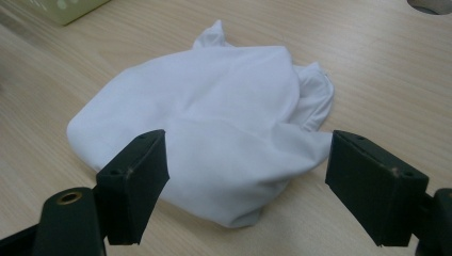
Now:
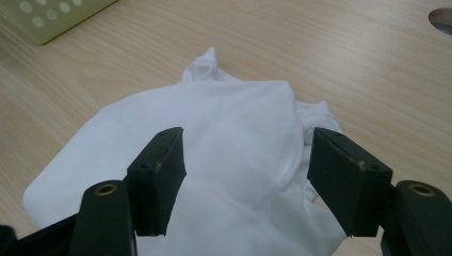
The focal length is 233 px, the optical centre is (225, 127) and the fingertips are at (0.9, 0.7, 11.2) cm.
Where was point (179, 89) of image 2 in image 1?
[191, 55]
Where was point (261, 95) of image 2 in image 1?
[262, 57]
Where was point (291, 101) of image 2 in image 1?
[288, 61]
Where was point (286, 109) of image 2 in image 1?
[284, 68]
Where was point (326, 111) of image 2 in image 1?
[318, 68]
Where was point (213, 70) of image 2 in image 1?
[221, 38]
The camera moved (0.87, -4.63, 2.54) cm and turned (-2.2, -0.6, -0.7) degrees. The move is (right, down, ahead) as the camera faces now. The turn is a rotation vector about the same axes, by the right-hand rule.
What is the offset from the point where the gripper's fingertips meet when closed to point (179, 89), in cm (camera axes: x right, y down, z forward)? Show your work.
Same point in image 1: (191, 55)
Lens distortion: small
Without the rotation = (191, 55) rotated by (2.2, 0.6, 0.7) degrees = (194, 45)
Shift in y = 45 - 89 = -44 px
Pixels from centre = 45 - 127 = -82 px
Depth = (focal length * move down - pixels from centre * move ahead) / shift = (233 * (-4.63) - (-82) * 2.54) / (-44) = (-1078.79 - (-208.28)) / (-44) = -870.51 / (-44) = 19.8 cm
Right of the camera = (x - centre x) * depth / focal length = (179 - 225) * 19.8 / 233 = -3.9 cm
Down from the camera = (y - centre y) * depth / focal length = (89 - 127) * 19.8 / 233 = -3.2 cm
From the fingertips = (right, down, depth) - fingertips = (-3.9, -3.2, 19.8) - (0.9, 0.7, 11.2) = (-4.8, -3.9, 8.6) cm
Between the fingers? no
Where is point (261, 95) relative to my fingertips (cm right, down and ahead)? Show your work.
Same point in image 1: (262, 57)
Lens distortion: small
Without the rotation = (262, 57) rotated by (2.2, 0.6, 0.7) degrees = (266, 47)
Shift in y = 47 - 95 = -48 px
Pixels from centre = 47 - 127 = -80 px
Depth = (focal length * move down - pixels from centre * move ahead) / shift = (233 * (-4.63) - (-80) * 2.54) / (-48) = (-1078.79 - (-203.2)) / (-48) = -875.59 / (-48) = 18.2 cm
Right of the camera = (x - centre x) * depth / focal length = (261 - 225) * 18.2 / 233 = 2.8 cm
Down from the camera = (y - centre y) * depth / focal length = (95 - 127) * 18.2 / 233 = -2.5 cm
From the fingertips = (right, down, depth) - fingertips = (2.8, -2.5, 18.2) - (0.9, 0.7, 11.2) = (1.9, -3.2, 7.0) cm
Between the fingers? no
